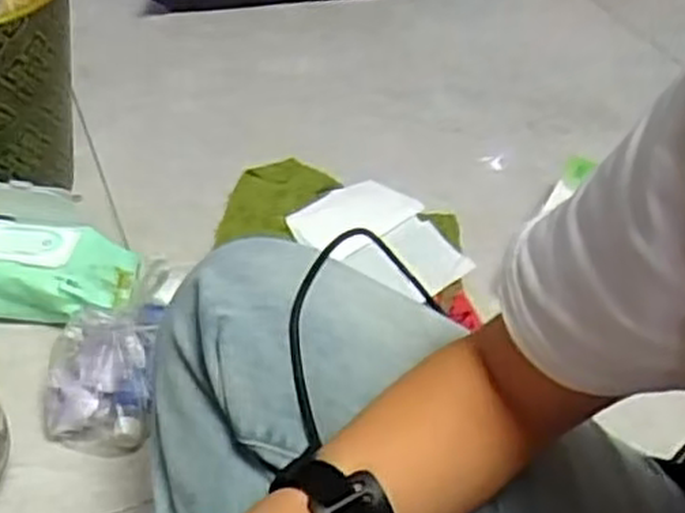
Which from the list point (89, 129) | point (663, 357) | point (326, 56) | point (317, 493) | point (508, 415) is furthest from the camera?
point (326, 56)

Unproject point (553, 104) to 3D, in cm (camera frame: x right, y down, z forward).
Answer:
(26.7, -19.6, 110.9)

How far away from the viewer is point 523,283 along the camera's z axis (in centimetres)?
39.3

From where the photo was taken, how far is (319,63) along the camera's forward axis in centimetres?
109.1

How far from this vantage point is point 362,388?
473 mm

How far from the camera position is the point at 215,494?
0.456 meters

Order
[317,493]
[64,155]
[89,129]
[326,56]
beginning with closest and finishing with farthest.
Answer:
[317,493]
[64,155]
[89,129]
[326,56]

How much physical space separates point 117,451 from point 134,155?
1.253 ft

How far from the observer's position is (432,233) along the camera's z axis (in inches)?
33.91

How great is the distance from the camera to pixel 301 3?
118.7 centimetres

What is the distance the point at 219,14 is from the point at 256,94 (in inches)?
8.14

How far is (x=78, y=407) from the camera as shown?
25.80 inches

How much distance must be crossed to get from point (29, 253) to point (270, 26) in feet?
1.818

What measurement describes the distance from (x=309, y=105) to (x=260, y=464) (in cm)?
64.0

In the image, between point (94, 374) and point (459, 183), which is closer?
point (94, 374)

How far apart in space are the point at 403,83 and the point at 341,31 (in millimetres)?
129

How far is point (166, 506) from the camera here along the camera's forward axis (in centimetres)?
48.3

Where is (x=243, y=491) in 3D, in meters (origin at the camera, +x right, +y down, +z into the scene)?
(-0.053, 0.125, 0.450)

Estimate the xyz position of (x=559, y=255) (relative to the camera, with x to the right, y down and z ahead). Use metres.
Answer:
(0.094, -0.001, 0.384)

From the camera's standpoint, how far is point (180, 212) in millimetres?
888

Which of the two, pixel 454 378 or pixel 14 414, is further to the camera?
pixel 14 414

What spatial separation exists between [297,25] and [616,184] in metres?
0.865

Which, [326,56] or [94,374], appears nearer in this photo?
[94,374]
